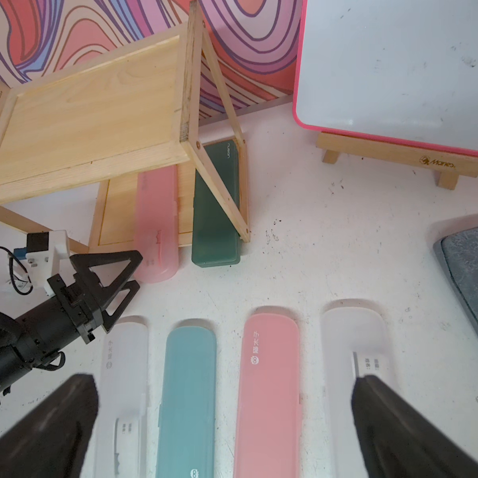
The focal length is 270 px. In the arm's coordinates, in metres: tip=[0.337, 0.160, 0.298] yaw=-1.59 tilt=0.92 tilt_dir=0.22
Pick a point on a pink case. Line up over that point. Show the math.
Pink case: at (269, 419)
Where the gripper would land: (293, 374)
Error right in the picture: about -0.032 m
Error up in the picture: about -0.046 m
Picture right, in the arm's axes = (cos(yaw), sin(yaw)) = (cos(-1.59), sin(-1.59)) = (-0.019, -1.000)
Picture up, in the arm's axes = (-sin(yaw), cos(yaw)) = (1.000, -0.019)
Move = error right * picture right + error up * picture up = -0.032 * (-0.019, -1.000) + (-0.046) * (1.000, -0.019) = (-0.045, 0.033) m
Target = tip + move = (0.337, 0.160) + (-0.045, 0.033) = (0.292, 0.193) m
Distance to move = sqrt((-0.045)^2 + 0.033^2) = 0.056 m
Already lined up (within 0.02 m)? 0.056 >= 0.02, so no
